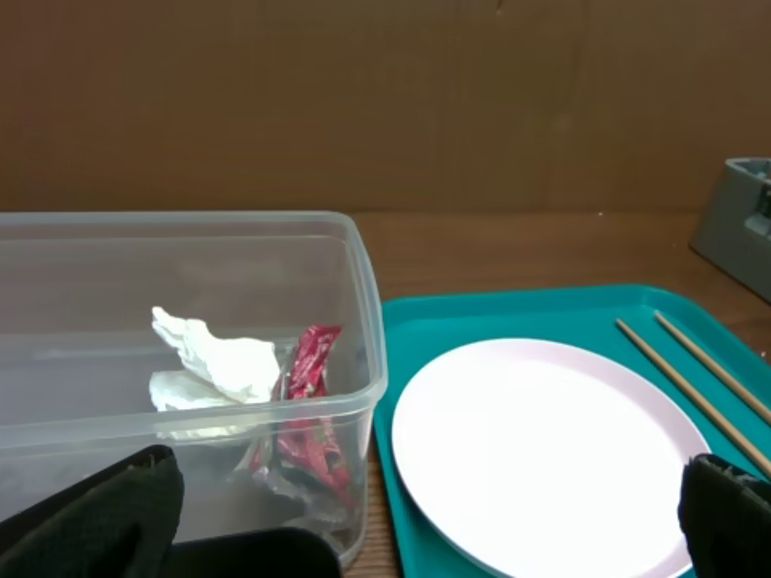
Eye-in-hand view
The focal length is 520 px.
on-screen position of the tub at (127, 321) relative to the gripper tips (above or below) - above
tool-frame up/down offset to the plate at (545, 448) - 151 mm down
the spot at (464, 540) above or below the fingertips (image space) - below
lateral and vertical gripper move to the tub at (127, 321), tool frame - 203 mm left, 98 mm down
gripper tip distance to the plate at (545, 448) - 236 mm
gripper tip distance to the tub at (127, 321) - 321 mm
